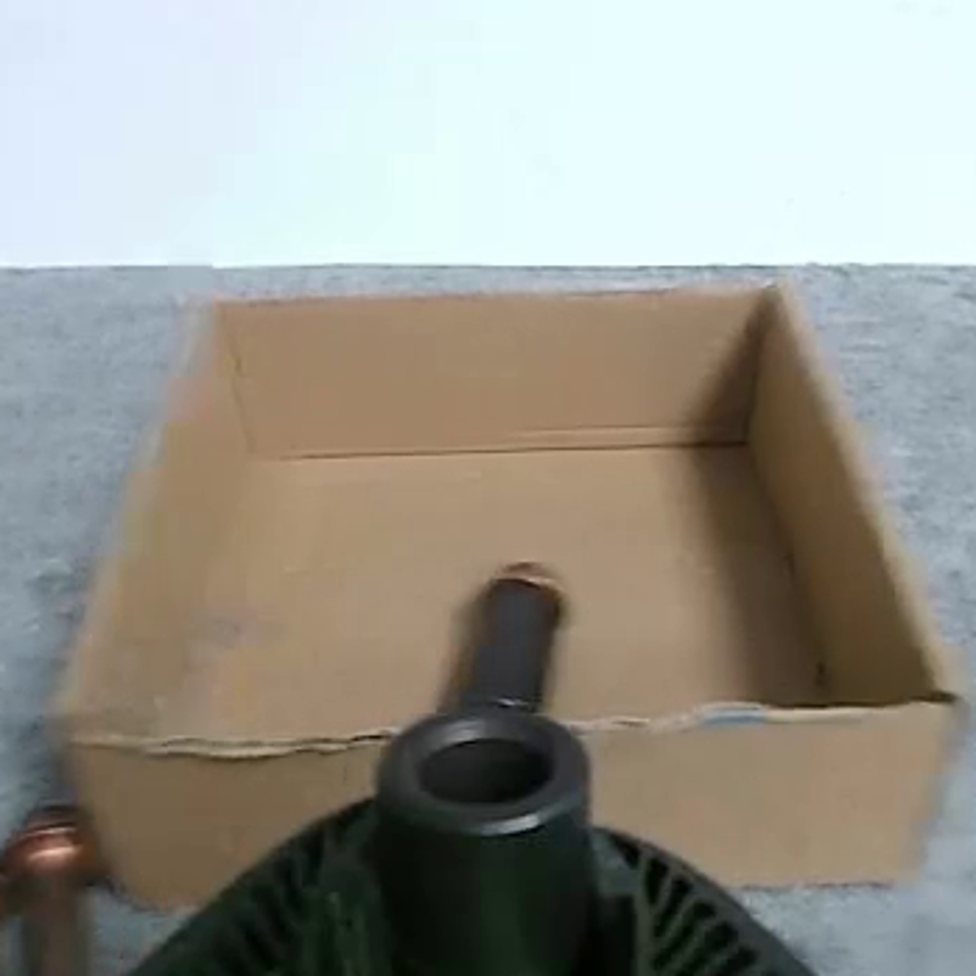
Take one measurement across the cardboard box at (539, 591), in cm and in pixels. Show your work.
True size ≈ 15.3 cm
Opposite edges: (93, 605), (909, 580)
Apparent size = √((909 - 93)² + (605 - 580)²) = 816 px
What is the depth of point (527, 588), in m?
0.29
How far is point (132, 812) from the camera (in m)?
0.22
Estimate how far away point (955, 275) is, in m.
0.45
